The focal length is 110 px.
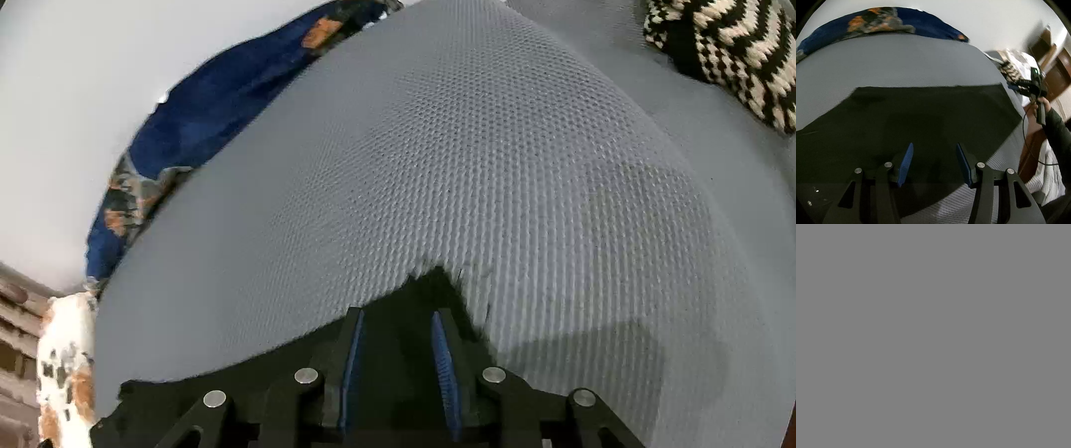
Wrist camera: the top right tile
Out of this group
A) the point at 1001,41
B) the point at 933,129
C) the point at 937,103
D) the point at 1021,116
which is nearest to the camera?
the point at 933,129

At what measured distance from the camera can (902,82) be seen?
0.740ft

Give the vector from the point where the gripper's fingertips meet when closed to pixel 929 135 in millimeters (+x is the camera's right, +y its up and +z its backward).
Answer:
(-7, 1, -59)

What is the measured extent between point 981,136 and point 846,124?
28.7 cm

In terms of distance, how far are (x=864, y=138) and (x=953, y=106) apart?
19.5 cm

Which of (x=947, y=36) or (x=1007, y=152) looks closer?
(x=1007, y=152)

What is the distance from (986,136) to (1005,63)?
0.796 meters

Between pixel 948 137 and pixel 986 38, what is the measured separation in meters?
0.860

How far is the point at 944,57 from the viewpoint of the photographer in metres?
0.342

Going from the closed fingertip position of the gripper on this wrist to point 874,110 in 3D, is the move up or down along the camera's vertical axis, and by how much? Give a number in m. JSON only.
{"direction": "up", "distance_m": 0.046}

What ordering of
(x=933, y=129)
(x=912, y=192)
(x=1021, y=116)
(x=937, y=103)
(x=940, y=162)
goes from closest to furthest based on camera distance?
(x=912, y=192), (x=940, y=162), (x=933, y=129), (x=937, y=103), (x=1021, y=116)

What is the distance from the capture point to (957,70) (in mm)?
330

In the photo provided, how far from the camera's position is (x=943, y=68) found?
11.98 inches

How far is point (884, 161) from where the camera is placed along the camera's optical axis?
14.1 centimetres

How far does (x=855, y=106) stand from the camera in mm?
157

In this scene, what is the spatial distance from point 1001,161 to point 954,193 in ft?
0.529

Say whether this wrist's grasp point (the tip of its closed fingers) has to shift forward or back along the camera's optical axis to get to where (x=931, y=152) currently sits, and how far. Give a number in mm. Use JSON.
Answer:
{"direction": "forward", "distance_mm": 45}

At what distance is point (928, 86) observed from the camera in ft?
0.806

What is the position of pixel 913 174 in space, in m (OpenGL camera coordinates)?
(-0.031, -0.091, -0.147)

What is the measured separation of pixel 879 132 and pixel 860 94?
0.087m

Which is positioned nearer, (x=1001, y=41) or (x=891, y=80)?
(x=891, y=80)

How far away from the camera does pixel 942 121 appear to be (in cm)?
21.4

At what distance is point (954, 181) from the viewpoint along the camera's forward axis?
0.163 metres

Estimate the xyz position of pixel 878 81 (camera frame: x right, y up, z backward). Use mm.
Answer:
(-122, 78, -204)

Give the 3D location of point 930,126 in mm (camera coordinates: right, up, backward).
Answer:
(-6, -19, -197)

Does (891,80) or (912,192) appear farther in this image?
(891,80)

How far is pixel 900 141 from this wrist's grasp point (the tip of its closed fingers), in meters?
0.066
